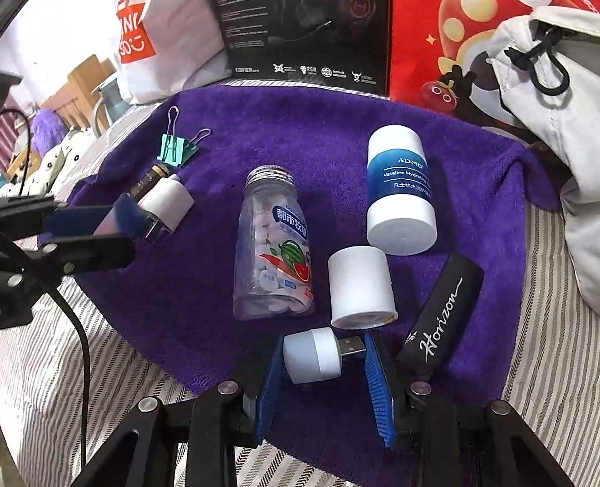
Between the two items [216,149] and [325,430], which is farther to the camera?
[216,149]

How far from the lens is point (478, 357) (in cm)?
9.0

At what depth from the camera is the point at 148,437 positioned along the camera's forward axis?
1.93 inches

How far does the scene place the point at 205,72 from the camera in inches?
11.96

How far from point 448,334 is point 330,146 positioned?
0.498 feet

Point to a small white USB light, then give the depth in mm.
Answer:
(313, 355), 101 mm

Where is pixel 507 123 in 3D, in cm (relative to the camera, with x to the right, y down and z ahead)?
(17.0, -10.8, 16.1)

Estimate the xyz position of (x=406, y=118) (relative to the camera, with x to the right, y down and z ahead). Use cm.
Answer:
(7.2, -8.9, 16.4)

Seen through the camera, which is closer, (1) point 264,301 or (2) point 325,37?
(1) point 264,301

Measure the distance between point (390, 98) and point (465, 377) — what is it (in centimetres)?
24.8

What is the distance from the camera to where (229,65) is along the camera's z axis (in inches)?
11.87

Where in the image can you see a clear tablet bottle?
[274,246]

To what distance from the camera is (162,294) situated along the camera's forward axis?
154mm

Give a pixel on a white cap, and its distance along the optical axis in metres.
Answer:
[360, 287], 0.107 metres

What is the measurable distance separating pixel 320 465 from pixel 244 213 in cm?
12.2

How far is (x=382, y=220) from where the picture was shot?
0.118 m

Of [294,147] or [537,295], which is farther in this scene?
[294,147]

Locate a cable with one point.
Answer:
(85,364)

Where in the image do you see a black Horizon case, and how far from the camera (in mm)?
(444,311), 109 mm

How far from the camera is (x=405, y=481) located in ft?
0.229

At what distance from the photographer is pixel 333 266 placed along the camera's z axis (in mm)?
118

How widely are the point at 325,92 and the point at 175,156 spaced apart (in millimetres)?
139
